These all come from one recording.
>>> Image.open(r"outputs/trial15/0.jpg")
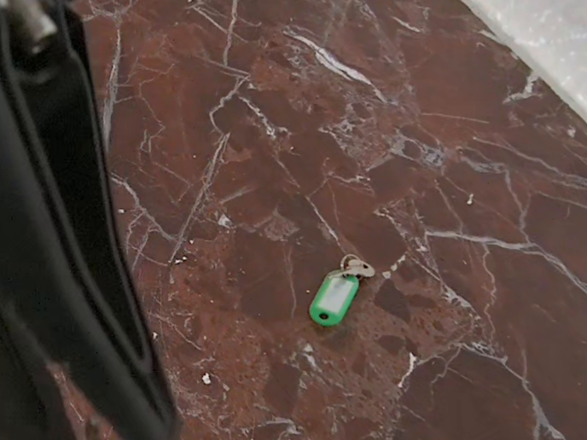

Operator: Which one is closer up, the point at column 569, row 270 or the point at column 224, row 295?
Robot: the point at column 224, row 295
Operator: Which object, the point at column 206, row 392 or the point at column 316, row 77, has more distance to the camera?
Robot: the point at column 316, row 77
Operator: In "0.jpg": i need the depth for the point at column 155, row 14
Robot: 587 mm
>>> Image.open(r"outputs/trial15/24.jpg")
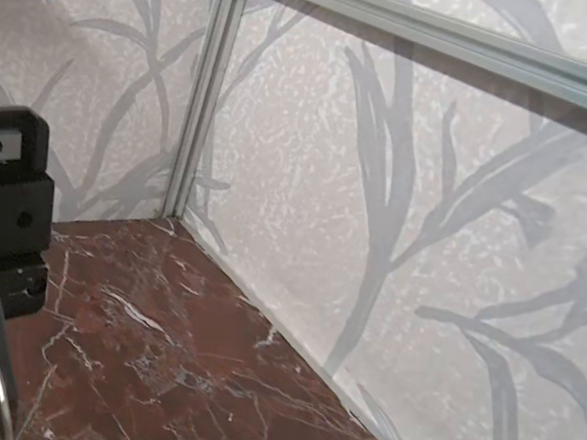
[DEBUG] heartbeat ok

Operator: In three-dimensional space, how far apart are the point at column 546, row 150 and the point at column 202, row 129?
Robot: 506 mm
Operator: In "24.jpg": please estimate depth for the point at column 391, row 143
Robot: 742 mm
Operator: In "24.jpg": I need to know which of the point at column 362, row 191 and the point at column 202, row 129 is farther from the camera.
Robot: the point at column 202, row 129
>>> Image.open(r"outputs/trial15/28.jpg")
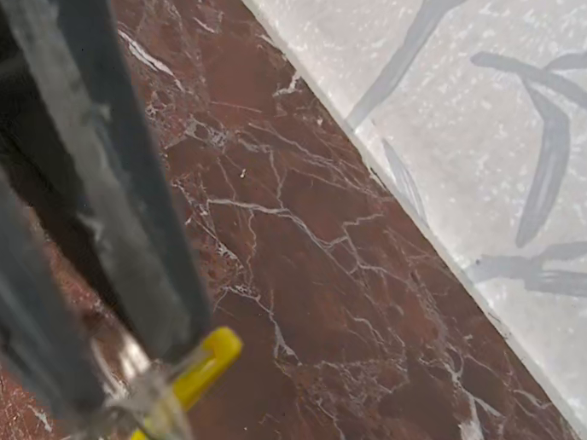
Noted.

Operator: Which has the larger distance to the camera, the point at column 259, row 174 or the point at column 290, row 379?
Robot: the point at column 259, row 174
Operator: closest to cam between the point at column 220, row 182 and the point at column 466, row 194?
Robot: the point at column 220, row 182
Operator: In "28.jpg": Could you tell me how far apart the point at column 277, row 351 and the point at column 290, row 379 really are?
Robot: 22 mm
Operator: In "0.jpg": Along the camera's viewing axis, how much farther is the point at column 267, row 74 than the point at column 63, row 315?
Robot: 497 mm
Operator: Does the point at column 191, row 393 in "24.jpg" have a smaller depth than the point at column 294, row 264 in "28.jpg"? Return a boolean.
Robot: false
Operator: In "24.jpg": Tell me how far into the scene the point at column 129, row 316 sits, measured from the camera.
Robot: 704 mm
